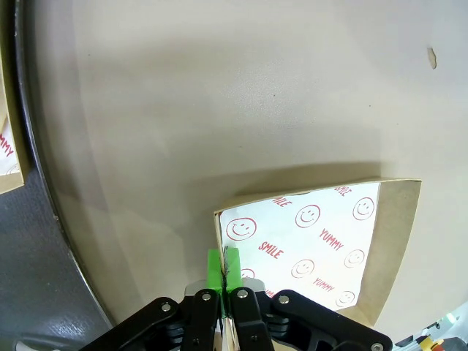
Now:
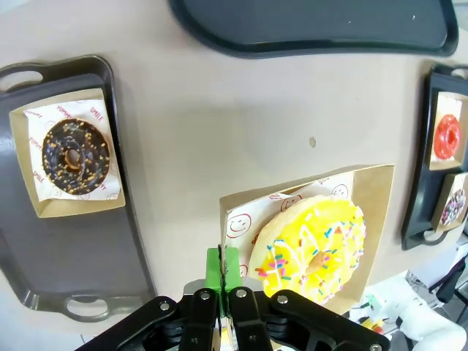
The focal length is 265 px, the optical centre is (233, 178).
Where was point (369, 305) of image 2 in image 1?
[436, 324]
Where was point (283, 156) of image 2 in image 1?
[391, 77]
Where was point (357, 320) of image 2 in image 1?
[416, 340]
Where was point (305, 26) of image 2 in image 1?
out of view
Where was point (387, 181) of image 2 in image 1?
moved
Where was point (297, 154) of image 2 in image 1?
[415, 77]
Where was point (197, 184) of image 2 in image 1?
[204, 134]
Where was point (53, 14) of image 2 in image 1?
out of view
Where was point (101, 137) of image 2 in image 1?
out of view
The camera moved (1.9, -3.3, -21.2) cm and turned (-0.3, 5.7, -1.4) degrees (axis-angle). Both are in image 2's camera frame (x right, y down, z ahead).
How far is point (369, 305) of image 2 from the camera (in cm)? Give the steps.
Same point in image 1: (436, 324)
Lens distortion: too large to triangulate
Depth by eye ≈ 74.5 cm
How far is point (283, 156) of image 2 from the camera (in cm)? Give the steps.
Same point in image 1: (391, 77)
Lens distortion: too large to triangulate
Depth by eye ≈ 36.1 cm
